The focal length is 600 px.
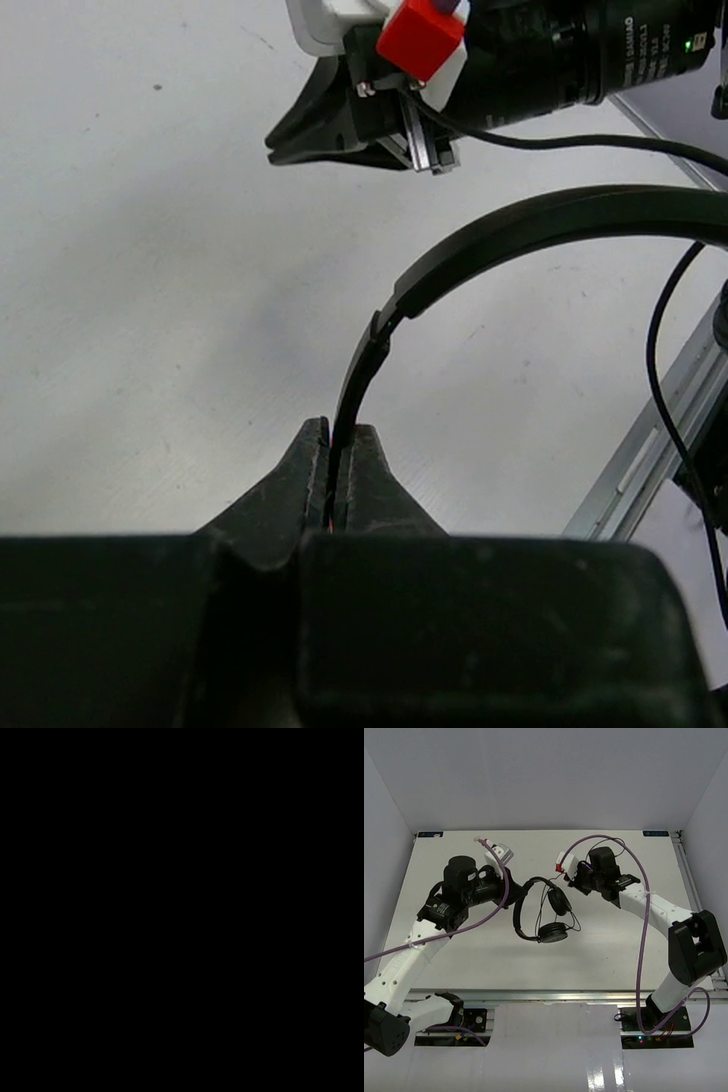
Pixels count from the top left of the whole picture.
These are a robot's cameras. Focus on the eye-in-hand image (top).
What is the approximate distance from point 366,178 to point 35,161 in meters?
0.26

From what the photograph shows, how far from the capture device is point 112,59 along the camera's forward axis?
477 mm

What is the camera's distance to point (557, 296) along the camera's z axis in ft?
1.75

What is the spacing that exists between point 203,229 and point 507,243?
38.0 cm

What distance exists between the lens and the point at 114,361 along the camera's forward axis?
0.40 meters

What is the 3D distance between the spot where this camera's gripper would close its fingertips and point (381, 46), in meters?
0.11

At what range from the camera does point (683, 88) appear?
2.131 feet

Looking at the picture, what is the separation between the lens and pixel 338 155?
0.30 meters

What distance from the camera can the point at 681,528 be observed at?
49.1 cm

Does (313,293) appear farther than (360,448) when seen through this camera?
Yes

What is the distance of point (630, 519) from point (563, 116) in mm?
405

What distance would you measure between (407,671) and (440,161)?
0.23 m

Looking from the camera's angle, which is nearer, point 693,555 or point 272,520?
point 272,520

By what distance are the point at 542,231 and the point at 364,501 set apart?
0.06 m

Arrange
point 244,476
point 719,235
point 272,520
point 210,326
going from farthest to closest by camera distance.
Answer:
point 210,326 > point 244,476 > point 719,235 > point 272,520

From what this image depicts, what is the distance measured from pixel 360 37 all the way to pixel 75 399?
0.30 metres

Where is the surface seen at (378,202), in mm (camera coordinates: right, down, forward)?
(12, -138, 510)

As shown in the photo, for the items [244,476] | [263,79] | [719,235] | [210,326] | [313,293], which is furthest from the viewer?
[263,79]

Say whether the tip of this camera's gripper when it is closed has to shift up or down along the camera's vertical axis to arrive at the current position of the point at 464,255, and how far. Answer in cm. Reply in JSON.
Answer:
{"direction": "up", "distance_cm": 3.9}

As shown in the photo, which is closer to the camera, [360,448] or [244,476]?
[360,448]

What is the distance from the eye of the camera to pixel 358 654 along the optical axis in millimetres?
31

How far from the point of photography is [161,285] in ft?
1.41

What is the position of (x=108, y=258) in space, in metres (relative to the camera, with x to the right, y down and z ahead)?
(-0.182, -0.075, 0.423)

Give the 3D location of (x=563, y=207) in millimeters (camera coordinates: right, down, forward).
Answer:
(37, -29, 109)

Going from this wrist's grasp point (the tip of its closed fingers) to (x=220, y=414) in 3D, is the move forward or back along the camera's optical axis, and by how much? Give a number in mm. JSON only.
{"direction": "forward", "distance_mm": 262}

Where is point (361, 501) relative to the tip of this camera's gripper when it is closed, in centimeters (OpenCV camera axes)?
(0.5, 0.3, -5.6)

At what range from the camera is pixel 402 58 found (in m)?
0.18
